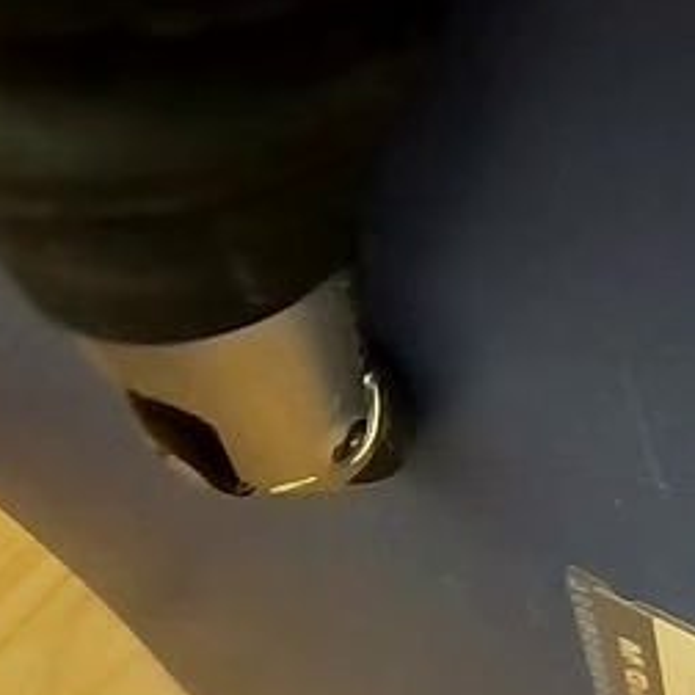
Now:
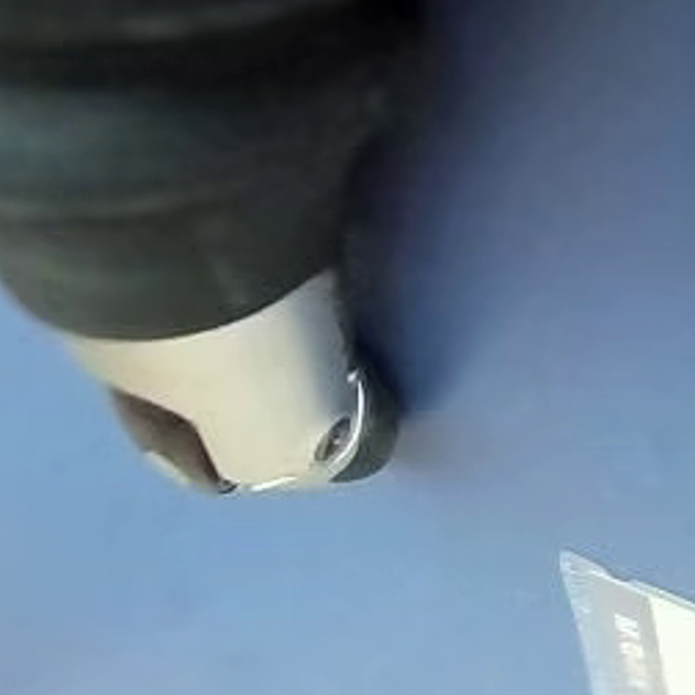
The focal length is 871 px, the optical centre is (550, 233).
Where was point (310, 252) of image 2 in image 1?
on the gripper
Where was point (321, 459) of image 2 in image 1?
on the gripper
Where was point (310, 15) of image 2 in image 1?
on the gripper
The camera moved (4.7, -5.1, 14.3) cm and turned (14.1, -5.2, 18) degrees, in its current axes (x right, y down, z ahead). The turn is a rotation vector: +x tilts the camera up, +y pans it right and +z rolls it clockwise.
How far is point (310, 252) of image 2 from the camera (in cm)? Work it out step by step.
Same point in image 1: it moves with the camera, so can't triangulate
Estimated depth ≈ 8.8 cm
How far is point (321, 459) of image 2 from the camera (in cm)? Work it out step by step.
Same point in image 1: it moves with the camera, so can't triangulate
Estimated depth ≈ 10.0 cm
